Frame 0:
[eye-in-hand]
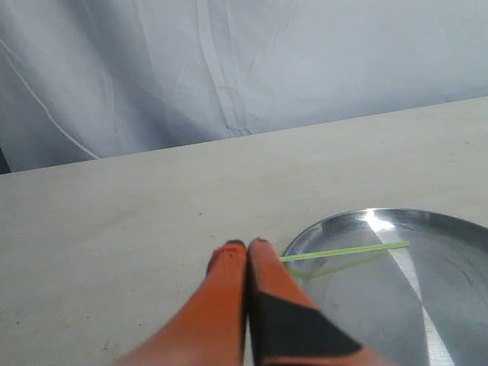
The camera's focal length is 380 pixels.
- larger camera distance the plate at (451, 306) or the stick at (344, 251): The stick.
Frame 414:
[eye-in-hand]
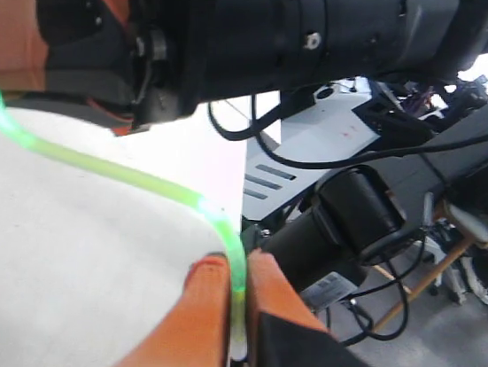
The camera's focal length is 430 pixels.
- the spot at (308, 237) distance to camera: 43.9 cm.
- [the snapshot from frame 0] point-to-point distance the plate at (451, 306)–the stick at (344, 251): 10.5 cm.
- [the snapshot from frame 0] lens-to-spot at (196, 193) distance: 53.2 cm.
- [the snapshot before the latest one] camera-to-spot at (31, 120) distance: 68.2 cm.
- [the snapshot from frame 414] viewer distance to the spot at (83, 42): 13.3 cm.
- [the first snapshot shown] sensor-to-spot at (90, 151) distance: 72.8 cm.
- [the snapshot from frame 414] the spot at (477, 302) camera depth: 303.5 cm.
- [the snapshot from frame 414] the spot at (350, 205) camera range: 41.5 cm.
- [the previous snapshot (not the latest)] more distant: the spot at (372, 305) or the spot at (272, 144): The spot at (272, 144).
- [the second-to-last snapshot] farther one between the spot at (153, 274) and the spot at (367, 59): The spot at (367, 59).
